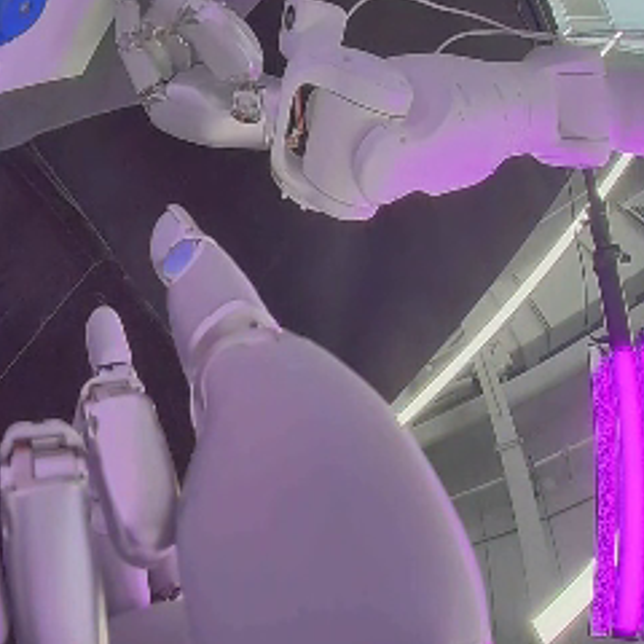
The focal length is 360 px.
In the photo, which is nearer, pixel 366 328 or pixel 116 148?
pixel 116 148

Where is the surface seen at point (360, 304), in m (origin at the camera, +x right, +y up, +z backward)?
(0.135, 0.049, -1.273)

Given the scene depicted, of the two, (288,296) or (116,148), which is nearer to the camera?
(116,148)

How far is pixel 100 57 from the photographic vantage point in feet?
0.991

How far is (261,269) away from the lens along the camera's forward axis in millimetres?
1105

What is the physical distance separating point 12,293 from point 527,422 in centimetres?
318.7

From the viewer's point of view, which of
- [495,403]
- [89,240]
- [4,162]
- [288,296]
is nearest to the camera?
[4,162]

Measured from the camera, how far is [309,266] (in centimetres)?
115.8

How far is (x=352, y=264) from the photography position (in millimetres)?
1203

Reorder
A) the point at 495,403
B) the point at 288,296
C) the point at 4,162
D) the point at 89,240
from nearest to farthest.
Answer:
the point at 4,162 < the point at 89,240 < the point at 288,296 < the point at 495,403

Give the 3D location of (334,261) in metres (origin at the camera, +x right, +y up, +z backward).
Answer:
(0.041, 0.154, -1.177)

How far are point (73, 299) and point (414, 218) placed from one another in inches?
41.07

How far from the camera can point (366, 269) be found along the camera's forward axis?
1225mm

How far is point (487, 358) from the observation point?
2714 mm

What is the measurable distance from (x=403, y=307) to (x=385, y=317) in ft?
0.254

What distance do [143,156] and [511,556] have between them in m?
2.948

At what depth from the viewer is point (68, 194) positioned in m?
0.795

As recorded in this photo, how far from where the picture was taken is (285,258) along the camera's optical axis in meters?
1.120

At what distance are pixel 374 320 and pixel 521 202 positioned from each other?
27.83 inches

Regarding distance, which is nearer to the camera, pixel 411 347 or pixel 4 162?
pixel 4 162

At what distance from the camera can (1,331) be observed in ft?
1.822

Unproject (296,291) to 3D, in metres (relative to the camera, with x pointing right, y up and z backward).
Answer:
(-0.080, 0.080, -1.175)

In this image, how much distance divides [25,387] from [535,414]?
3172mm
